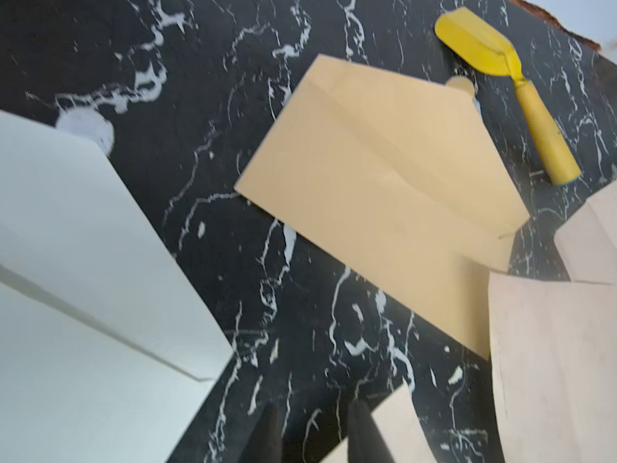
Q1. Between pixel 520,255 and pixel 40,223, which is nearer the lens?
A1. pixel 40,223

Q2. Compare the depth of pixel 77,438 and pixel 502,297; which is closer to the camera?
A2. pixel 77,438

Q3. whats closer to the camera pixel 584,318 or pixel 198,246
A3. pixel 198,246

